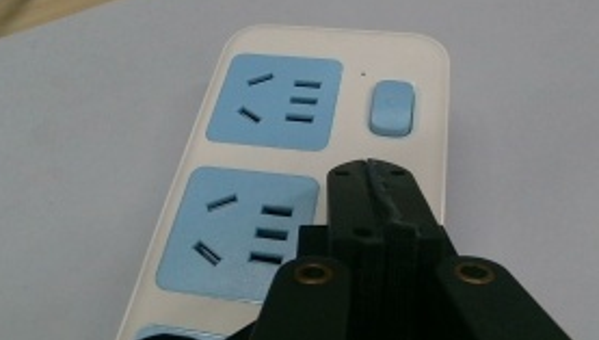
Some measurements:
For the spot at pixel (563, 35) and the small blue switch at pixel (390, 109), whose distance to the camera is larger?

spot at pixel (563, 35)

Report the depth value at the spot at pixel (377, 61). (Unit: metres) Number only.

0.139

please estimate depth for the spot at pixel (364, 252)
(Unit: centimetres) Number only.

7.5

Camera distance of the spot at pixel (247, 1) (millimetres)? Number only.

207

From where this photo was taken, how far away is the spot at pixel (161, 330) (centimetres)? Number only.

10.3

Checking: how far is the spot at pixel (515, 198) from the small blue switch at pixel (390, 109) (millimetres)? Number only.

51

